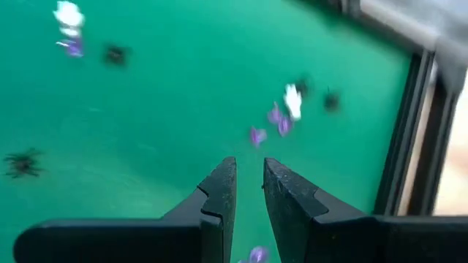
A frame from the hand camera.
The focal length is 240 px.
Query: Assuming the axes x right, y forward, z up, what is the location of the black spider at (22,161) in inches relative to the camera?
Result: (-8.3, 9.3, -1.2)
Query: Tell me where the small purple trinket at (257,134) is, measured from the fingertips: x, y, z in inches, camera axes x right, y forward, z up.
Result: (0.8, 7.0, 0.6)
